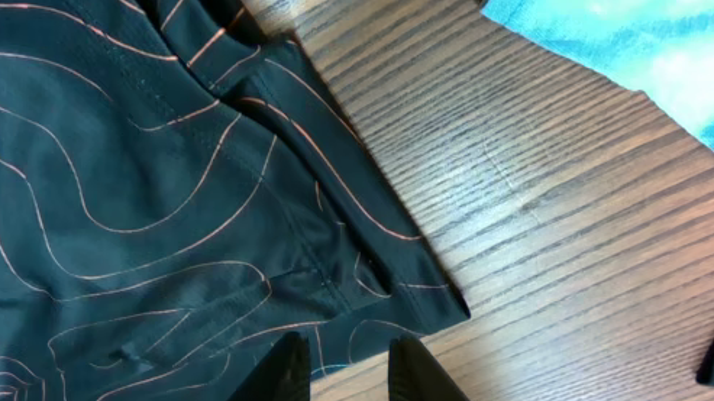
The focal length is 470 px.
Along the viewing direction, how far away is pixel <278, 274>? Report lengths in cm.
Approx. 19.2 cm

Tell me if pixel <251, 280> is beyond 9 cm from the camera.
Yes

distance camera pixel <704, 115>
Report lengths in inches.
Approx. 6.2 in

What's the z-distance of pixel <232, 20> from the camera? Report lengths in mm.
Approx. 142 mm

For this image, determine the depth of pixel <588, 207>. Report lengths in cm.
Approx. 18.1 cm

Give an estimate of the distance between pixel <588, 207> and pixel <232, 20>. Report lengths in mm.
Approx. 145 mm

